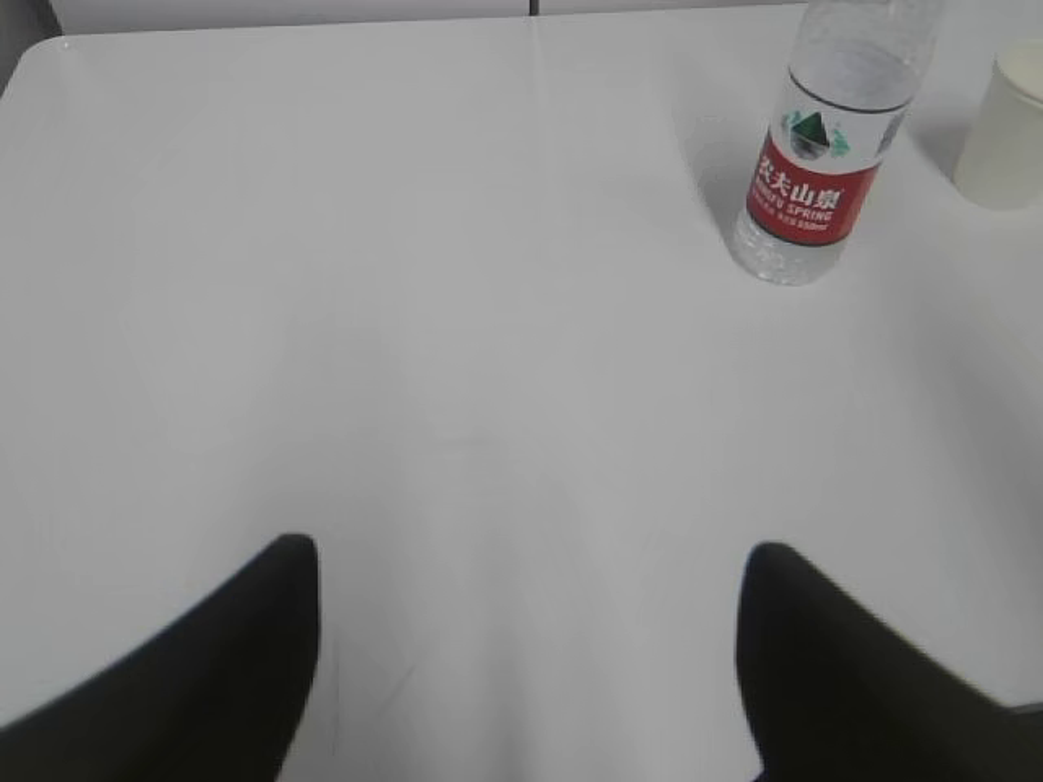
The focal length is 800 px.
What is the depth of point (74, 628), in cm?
33.8
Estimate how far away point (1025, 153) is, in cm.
46.1
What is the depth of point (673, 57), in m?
0.621
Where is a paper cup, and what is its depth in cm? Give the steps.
Location: (1006, 132)
Edges: (996, 57), (996, 209)
Size in pixels = 209 - 57 = 152 px
Real size ≈ 8.8 cm
Distance = focal length · real size / size in pixels = 800 · 8.8 / 152 = 46.3 cm
